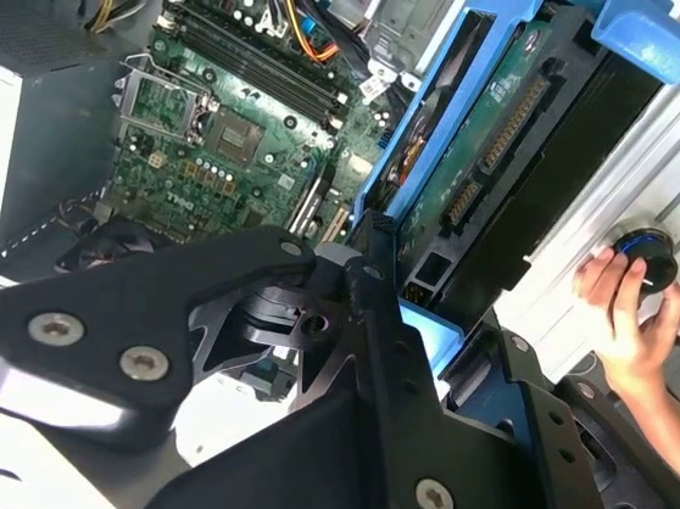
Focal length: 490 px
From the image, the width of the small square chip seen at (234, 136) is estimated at 41 mm.
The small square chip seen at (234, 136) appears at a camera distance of 427 mm.
